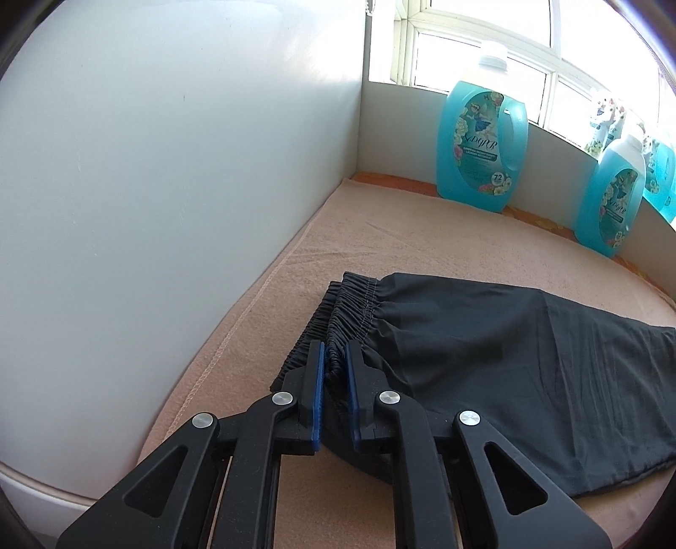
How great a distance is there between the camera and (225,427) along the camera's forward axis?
0.063 meters

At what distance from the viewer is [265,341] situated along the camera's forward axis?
0.629ft

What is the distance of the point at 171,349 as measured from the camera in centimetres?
15.1

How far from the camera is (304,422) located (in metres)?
0.067

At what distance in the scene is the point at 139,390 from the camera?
0.404 feet

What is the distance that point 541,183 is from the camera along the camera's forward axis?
0.345 metres

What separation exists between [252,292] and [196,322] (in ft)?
0.223

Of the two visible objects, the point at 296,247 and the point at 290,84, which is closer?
the point at 290,84

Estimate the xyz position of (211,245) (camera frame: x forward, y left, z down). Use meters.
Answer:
(0.176, 0.089, -0.026)

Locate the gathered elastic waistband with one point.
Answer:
(355, 304)

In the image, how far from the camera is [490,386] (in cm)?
14.2

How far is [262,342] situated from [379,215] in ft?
0.815

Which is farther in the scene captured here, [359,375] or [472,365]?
[472,365]

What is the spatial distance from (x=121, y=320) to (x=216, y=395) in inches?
3.19

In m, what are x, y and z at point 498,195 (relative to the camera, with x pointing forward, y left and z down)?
(0.372, -0.291, -0.150)

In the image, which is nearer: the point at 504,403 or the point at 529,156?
the point at 504,403

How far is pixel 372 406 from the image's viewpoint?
7.3cm

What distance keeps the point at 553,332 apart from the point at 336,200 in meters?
0.335
